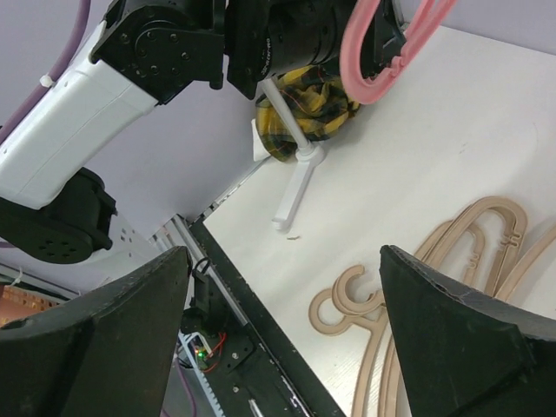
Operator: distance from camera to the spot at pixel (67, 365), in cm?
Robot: 6.8
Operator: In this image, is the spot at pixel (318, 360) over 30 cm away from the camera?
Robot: Yes.
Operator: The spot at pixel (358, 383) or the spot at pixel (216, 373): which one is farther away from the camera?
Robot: spot at pixel (216, 373)
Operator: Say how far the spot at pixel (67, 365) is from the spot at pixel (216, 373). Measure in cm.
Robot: 63.5
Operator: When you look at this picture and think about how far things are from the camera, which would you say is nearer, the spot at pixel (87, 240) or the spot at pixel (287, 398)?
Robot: spot at pixel (87, 240)
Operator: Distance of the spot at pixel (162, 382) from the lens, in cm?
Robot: 11.8
